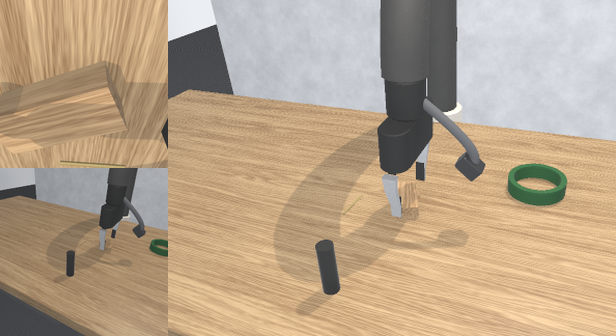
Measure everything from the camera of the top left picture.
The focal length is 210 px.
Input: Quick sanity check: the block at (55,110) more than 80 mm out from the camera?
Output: yes
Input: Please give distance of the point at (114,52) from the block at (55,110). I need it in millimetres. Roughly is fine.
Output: ~43 mm
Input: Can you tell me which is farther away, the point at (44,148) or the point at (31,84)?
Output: the point at (44,148)
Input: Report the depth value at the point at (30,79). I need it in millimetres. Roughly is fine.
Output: ~122 mm
